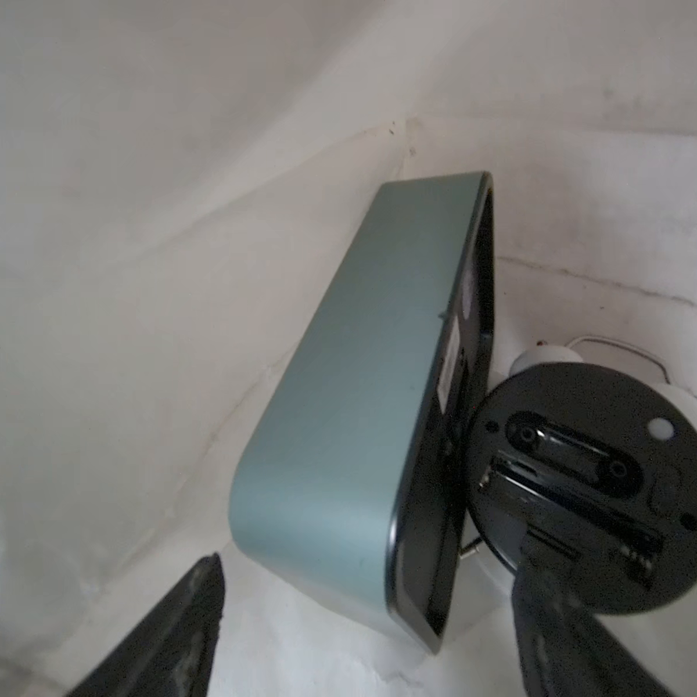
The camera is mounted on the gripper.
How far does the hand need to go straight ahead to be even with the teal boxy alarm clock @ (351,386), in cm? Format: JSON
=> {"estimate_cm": 3.1}
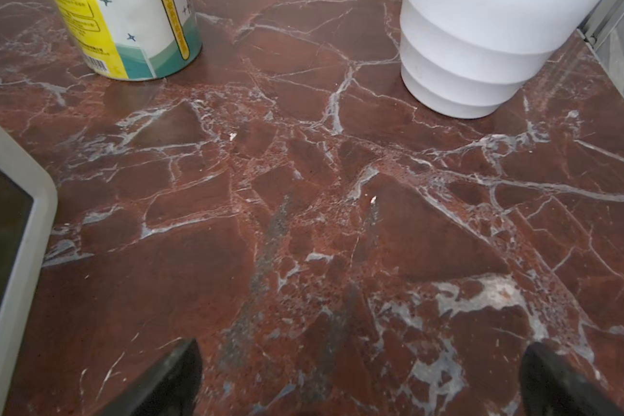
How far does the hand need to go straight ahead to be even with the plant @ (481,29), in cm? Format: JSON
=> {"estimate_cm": 14.2}
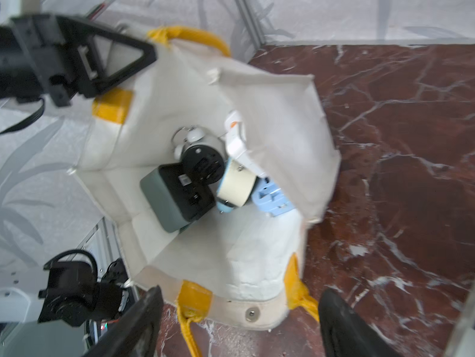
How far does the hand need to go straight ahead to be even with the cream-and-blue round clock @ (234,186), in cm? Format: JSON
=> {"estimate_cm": 22.5}
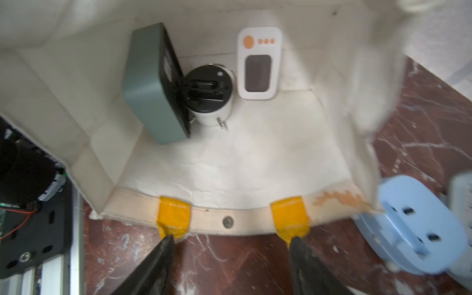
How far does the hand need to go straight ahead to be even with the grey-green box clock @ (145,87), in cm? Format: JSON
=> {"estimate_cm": 11.2}
